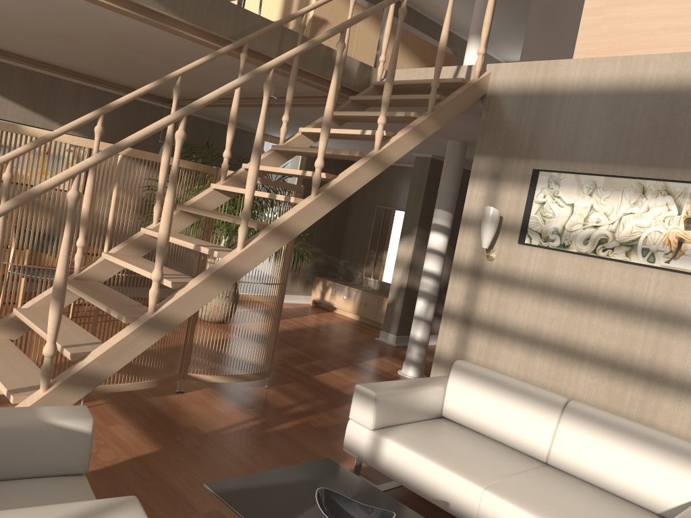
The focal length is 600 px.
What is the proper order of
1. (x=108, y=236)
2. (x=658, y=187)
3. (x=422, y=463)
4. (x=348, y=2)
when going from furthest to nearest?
(x=348, y=2)
(x=108, y=236)
(x=658, y=187)
(x=422, y=463)

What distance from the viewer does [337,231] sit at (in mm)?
9708

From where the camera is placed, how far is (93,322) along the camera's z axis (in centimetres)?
367

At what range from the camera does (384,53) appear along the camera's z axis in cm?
474

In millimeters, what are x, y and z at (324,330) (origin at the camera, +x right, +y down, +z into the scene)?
(-269, 910, 7578)

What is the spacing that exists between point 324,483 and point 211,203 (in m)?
2.00

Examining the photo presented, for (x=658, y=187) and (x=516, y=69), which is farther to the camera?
(x=516, y=69)

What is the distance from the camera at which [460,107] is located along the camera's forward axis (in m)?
4.00

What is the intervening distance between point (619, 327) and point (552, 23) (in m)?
5.74

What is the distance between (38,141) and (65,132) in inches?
6.0

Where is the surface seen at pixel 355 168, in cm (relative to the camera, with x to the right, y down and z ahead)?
(6, -52, 344)

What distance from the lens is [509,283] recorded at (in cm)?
393

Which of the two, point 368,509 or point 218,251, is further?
point 218,251

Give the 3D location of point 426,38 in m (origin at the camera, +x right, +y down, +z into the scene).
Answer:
(0.91, -2.48, 6.72)

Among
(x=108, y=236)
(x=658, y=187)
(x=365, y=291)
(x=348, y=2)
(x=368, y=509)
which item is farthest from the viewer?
(x=365, y=291)

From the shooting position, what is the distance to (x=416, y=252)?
7456 millimetres

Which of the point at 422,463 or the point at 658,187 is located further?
the point at 658,187

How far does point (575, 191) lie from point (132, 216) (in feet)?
17.8

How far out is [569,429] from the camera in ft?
10.1

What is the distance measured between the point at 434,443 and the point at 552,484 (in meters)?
0.60

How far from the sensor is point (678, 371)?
125 inches

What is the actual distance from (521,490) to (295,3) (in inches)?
191

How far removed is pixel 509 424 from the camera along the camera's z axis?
3302 mm
